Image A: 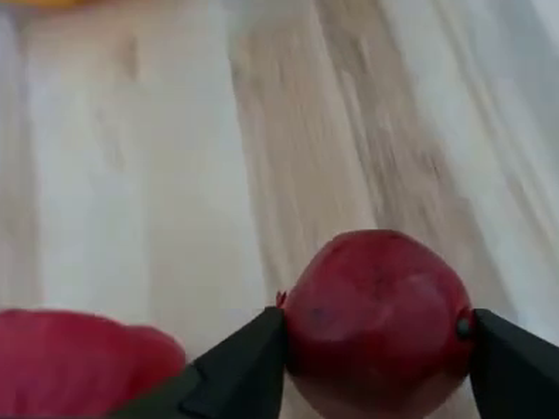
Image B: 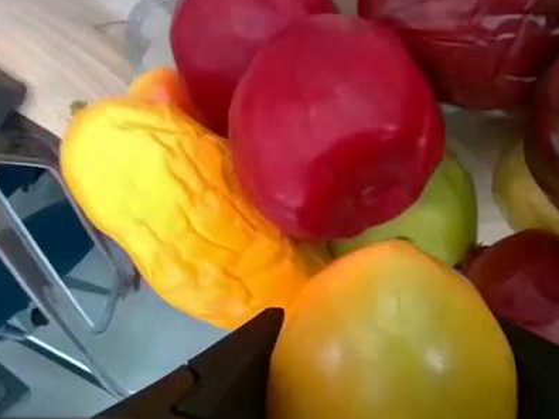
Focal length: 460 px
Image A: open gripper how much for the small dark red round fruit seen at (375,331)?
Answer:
Around 1.7 inches
